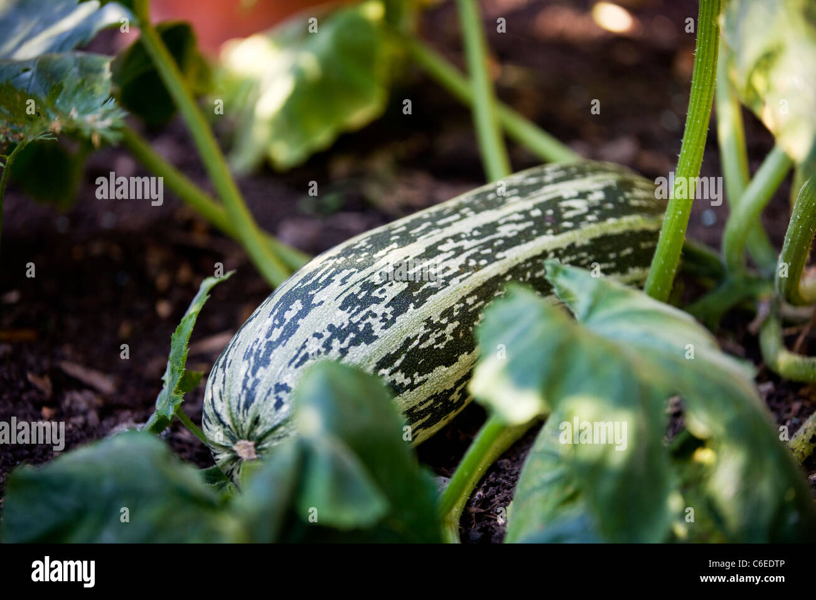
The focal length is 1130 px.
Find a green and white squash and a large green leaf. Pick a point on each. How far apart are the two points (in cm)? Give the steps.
Green and white squash: pixel (418, 309), depth ≈ 60.2 cm
Large green leaf: pixel (340, 470), depth ≈ 43.0 cm
Gap across the image ≈ 6.8 cm
Depth gap = 60.2 − 43.0 = 17.2 cm
Total distance = √(gap across the image² + depth gap²) = √(6.8² + 17.2²) = 18.5 cm
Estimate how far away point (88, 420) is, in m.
0.654
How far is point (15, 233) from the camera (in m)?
0.809
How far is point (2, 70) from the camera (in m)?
0.605
